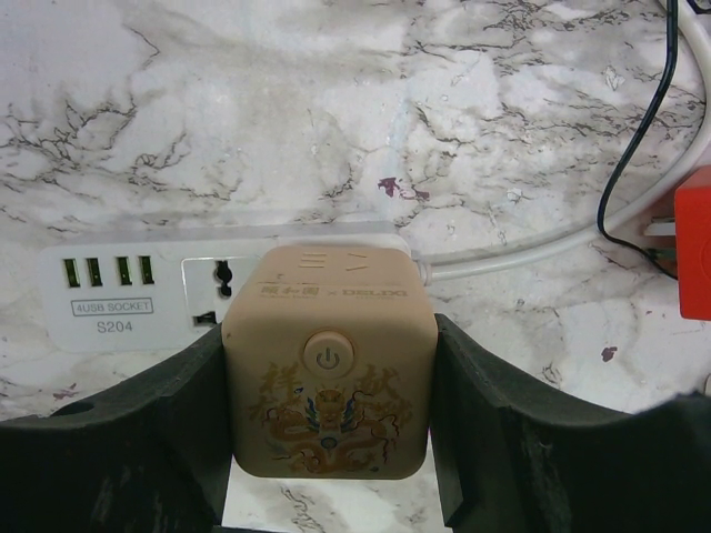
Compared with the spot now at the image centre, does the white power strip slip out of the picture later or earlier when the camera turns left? later
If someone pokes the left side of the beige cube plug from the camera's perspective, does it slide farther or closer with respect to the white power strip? farther
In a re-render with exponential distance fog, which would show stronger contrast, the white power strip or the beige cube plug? the beige cube plug
